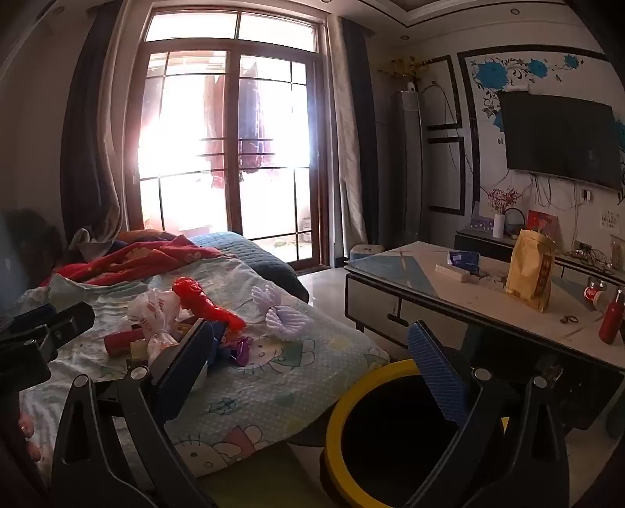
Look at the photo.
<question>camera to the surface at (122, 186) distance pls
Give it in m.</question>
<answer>1.22</answer>
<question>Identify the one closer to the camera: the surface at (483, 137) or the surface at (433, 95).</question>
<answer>surface at (483, 137)</answer>
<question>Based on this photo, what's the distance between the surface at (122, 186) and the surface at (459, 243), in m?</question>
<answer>2.61</answer>
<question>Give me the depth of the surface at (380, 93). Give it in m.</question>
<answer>2.04</answer>
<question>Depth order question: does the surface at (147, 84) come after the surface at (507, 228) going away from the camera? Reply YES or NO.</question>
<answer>NO.</answer>
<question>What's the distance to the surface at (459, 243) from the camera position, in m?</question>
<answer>1.73</answer>
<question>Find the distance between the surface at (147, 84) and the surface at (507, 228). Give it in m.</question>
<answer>3.23</answer>
